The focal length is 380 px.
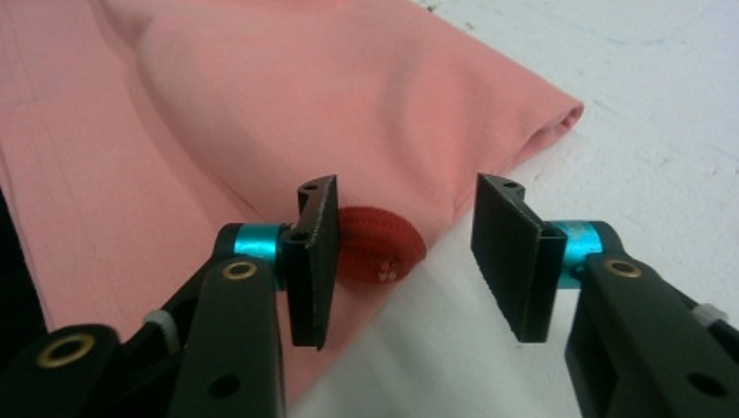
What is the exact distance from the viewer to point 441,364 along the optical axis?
0.109 metres

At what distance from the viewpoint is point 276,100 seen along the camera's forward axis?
168 mm

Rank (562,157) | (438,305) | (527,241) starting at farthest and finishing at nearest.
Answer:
1. (562,157)
2. (438,305)
3. (527,241)

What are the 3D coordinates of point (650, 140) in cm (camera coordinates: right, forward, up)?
(13.2, 17.6, 3.2)

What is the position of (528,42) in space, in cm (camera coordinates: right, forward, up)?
(9.7, 22.8, 10.0)

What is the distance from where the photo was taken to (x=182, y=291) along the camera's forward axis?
0.224 ft

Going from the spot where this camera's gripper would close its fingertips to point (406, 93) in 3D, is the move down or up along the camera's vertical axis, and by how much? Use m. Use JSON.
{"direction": "up", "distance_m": 0.061}

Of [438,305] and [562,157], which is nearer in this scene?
[438,305]

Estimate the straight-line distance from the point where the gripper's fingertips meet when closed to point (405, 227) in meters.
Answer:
0.013

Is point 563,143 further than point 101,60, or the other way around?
point 101,60

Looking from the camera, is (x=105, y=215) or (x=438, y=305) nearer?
(x=438, y=305)

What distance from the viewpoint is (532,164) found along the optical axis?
0.165 meters

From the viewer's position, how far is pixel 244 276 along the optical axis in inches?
2.62

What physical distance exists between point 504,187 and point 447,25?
157 millimetres

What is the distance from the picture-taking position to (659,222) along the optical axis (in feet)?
0.476

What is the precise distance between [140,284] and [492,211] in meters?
0.114

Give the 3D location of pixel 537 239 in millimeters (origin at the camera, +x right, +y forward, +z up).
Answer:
(32, 73, -6)

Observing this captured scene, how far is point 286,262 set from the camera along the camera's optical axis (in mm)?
72

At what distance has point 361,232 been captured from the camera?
0.326ft

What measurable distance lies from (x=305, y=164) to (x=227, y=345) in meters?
0.098

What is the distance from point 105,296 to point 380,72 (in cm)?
15.0

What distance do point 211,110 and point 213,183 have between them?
3.4 cm

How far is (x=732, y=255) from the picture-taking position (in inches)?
5.31

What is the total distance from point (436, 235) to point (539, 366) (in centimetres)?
4.8

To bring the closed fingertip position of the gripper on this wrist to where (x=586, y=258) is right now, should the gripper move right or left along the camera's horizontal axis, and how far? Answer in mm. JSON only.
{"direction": "right", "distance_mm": 32}

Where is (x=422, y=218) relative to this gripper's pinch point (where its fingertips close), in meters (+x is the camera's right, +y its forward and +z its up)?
(0.009, 0.014, 0.003)

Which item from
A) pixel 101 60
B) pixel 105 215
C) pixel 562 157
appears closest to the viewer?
pixel 105 215
